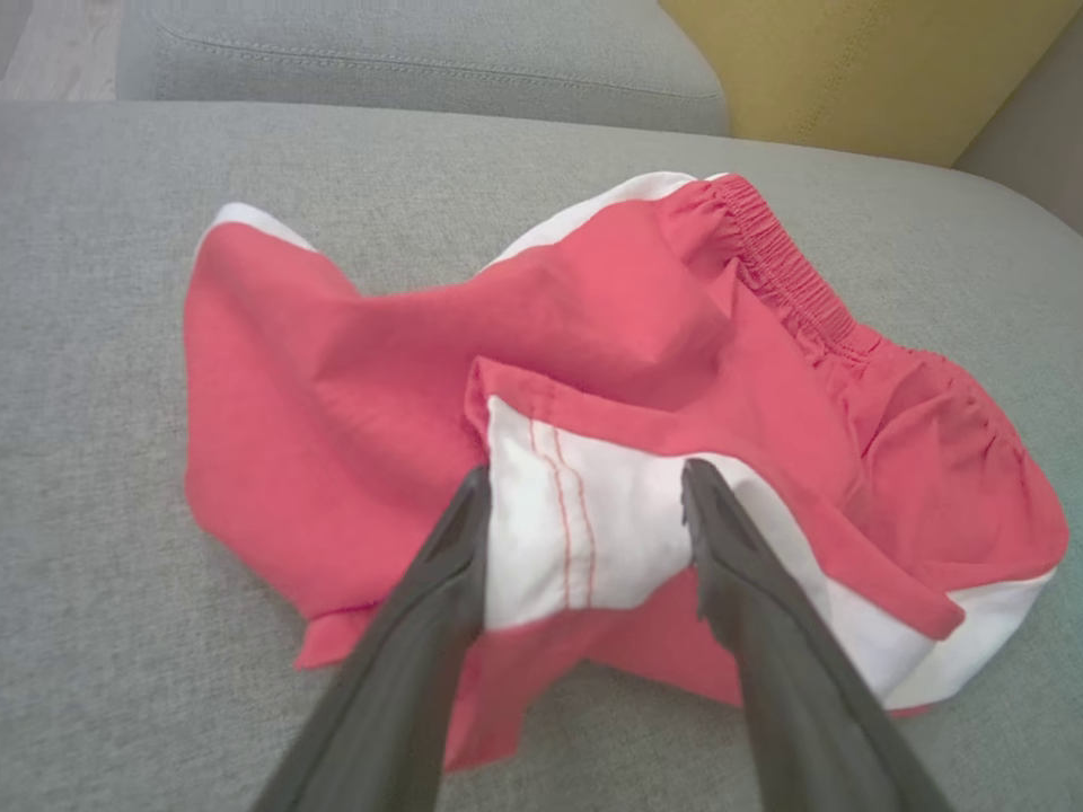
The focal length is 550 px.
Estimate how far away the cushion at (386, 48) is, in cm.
49.2
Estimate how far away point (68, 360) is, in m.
0.163
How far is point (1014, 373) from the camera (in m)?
0.301
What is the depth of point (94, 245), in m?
0.191
